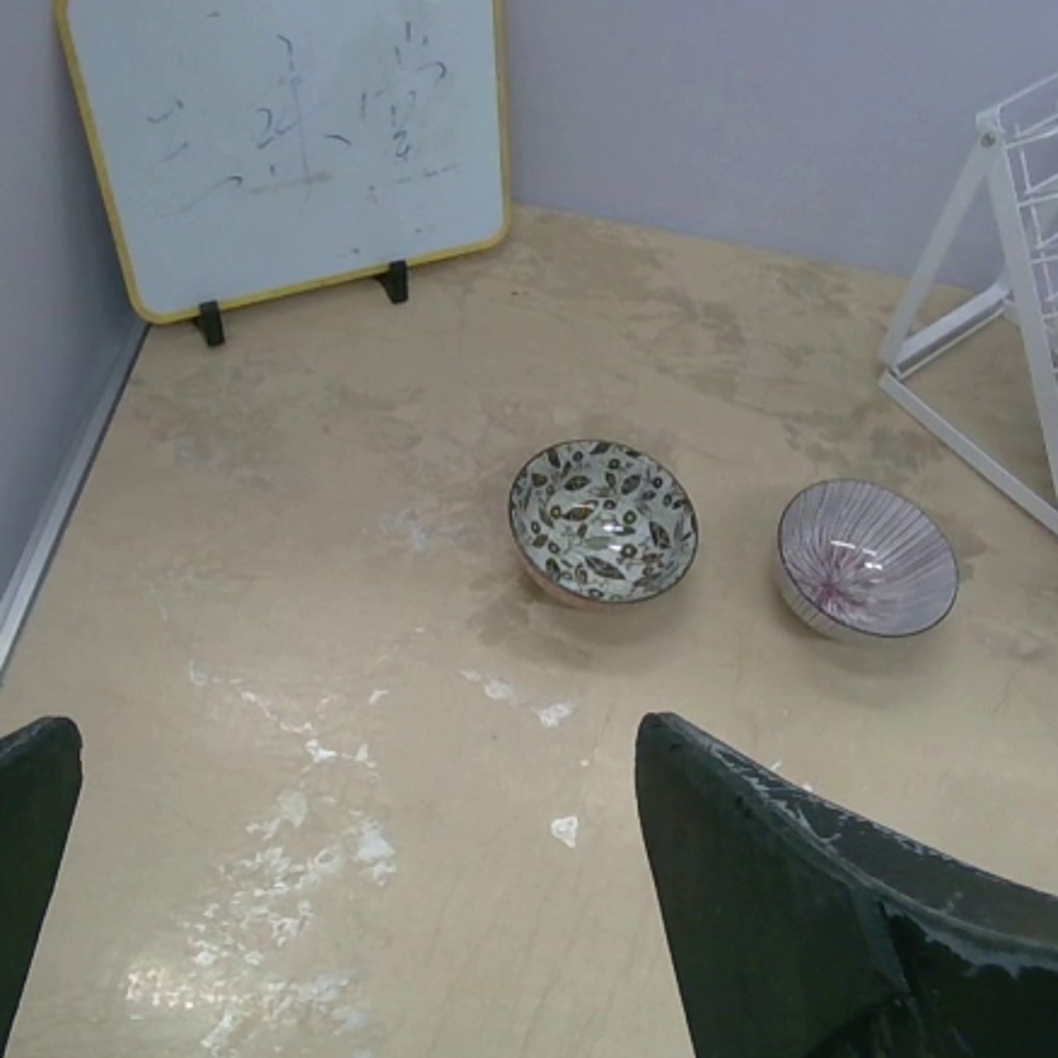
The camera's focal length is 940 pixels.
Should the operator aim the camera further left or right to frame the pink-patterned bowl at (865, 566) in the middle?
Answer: right
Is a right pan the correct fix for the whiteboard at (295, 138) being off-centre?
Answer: no
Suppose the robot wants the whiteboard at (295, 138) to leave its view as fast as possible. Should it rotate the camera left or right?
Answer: right
